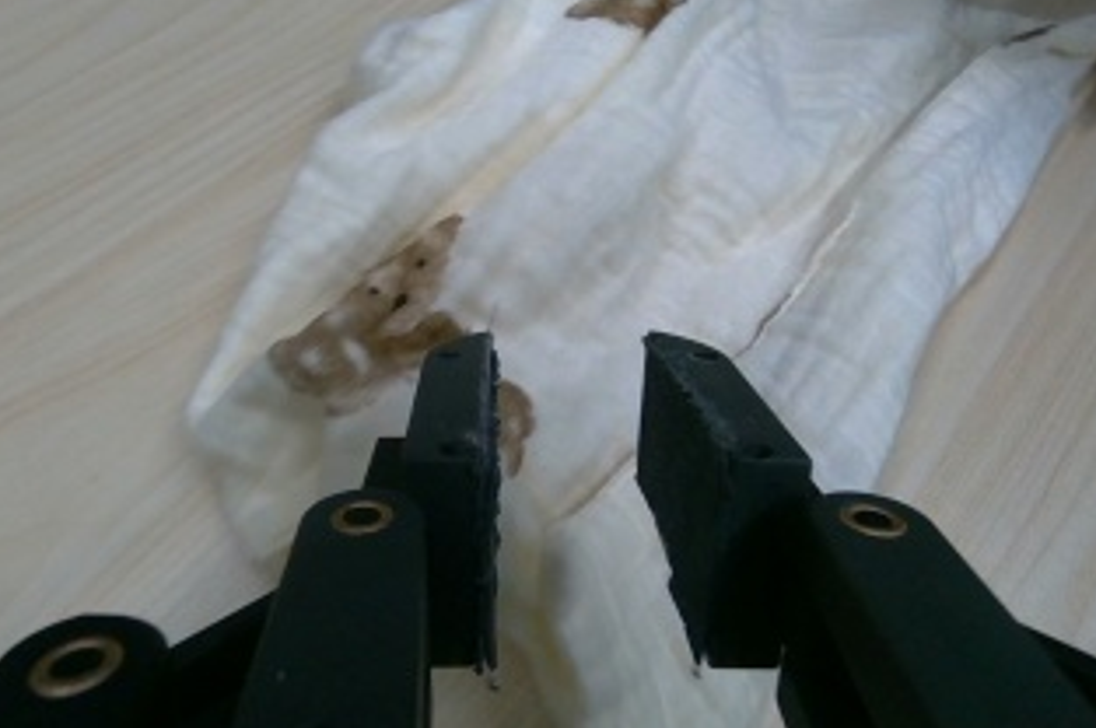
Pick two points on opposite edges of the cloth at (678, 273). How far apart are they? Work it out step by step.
Physical size ≈ 15.8 cm
Edges: (358, 66), (899, 416)
Size in the image = √((899 − 358)² + (416 − 66)²) = 644 px
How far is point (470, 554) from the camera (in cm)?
7.8
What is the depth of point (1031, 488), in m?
0.172
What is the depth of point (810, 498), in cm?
7.5
